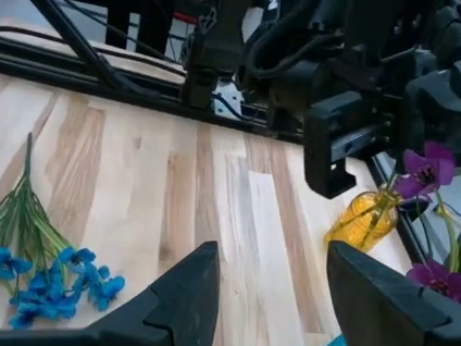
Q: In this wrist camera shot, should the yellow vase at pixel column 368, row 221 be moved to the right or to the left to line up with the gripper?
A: Left.
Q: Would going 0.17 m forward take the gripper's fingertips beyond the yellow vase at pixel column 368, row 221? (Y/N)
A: N.
